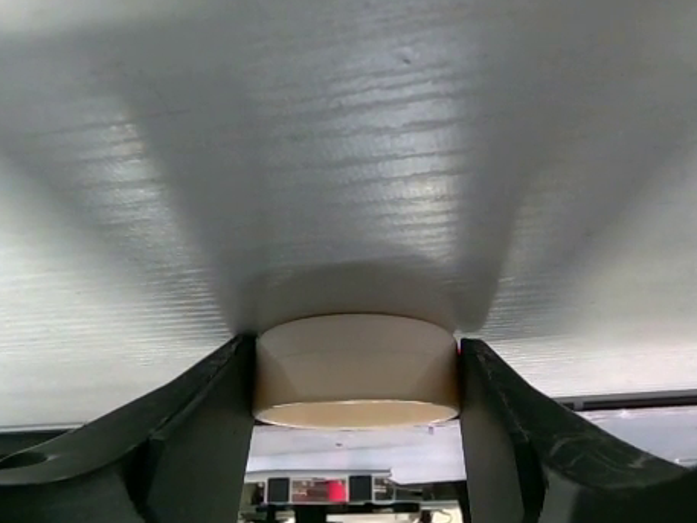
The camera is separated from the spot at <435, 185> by three inches.
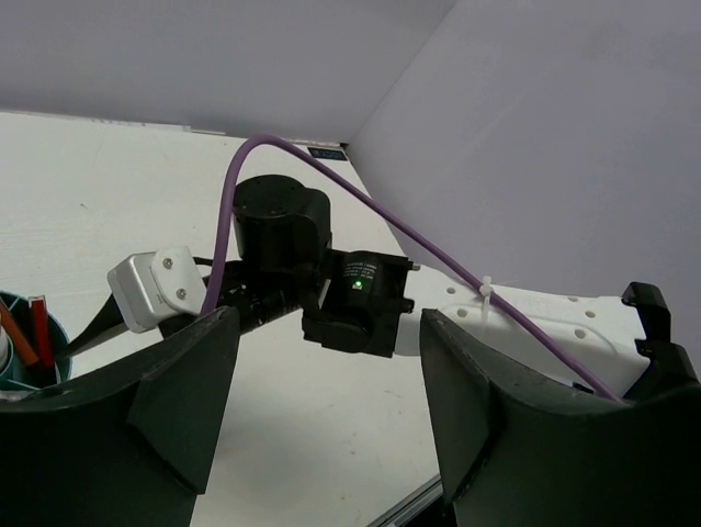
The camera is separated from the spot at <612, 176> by twenty-seven inches.
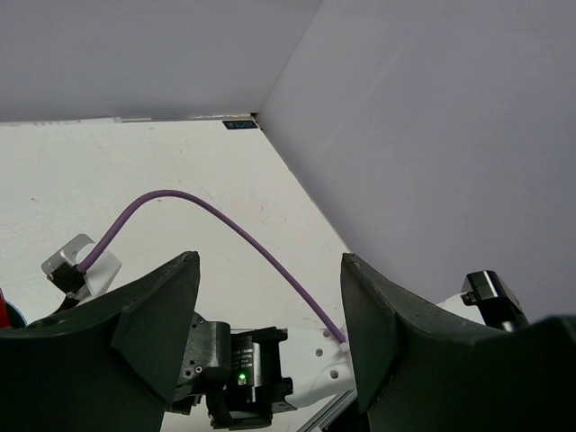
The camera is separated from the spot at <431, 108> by twenty-eight inches.
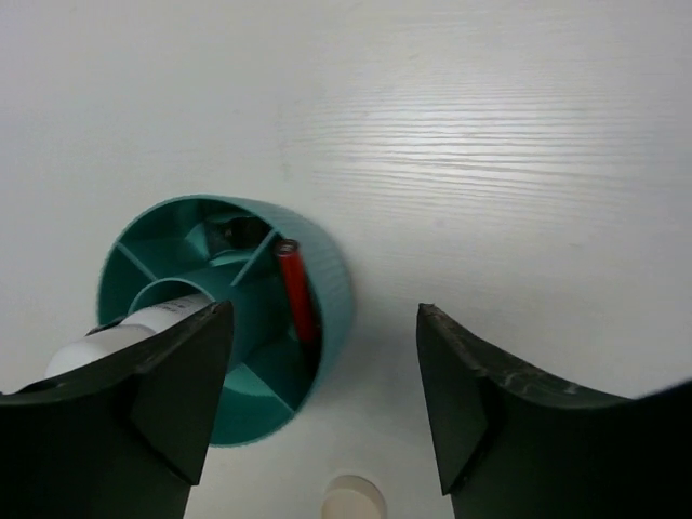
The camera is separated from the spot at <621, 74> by ten inches.
